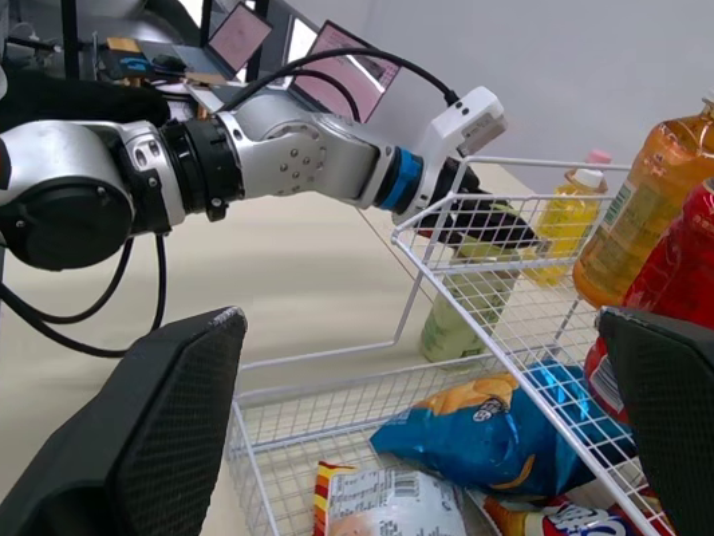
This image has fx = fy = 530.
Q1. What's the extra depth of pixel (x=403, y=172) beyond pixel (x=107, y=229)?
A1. about 8.3 centimetres

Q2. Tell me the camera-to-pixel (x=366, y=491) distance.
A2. about 31.6 centimetres

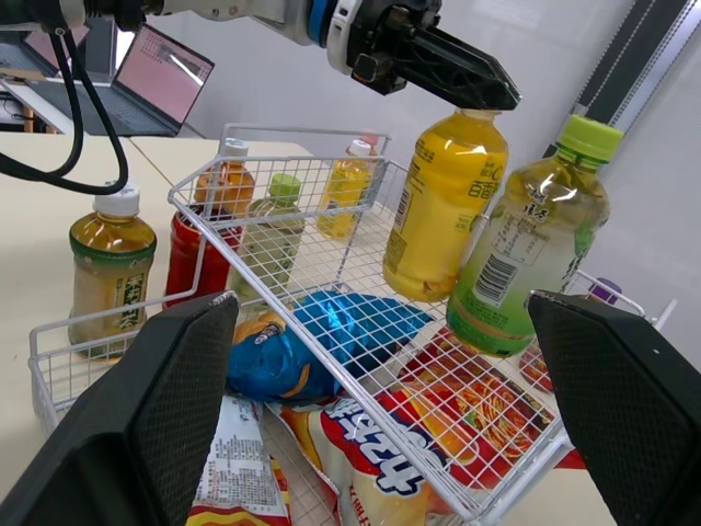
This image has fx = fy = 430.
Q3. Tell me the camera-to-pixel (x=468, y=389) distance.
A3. about 30.6 centimetres

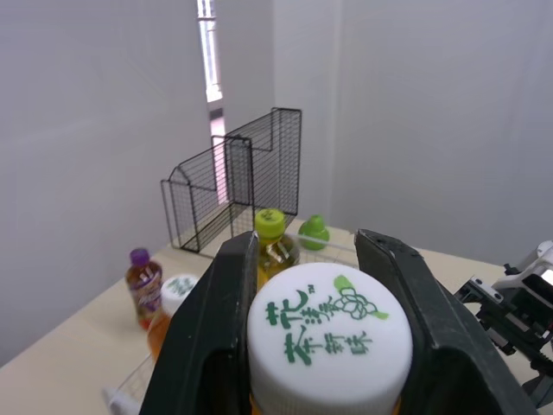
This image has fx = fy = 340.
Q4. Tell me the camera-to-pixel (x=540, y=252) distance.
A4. about 29.6 centimetres

